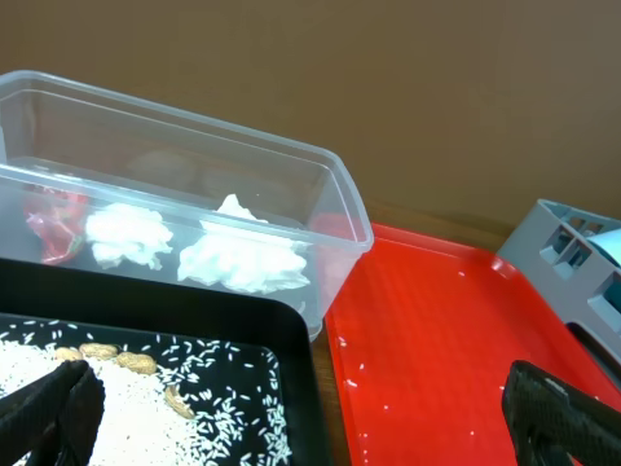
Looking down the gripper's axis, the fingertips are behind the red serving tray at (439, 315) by 11.3 inches.
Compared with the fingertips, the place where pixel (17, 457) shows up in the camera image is lower.
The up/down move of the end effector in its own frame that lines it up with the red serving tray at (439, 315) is 7.7 inches down.
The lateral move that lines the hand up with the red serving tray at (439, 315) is 5.6 inches to the right.
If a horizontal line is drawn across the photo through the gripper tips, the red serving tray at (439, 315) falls above it.
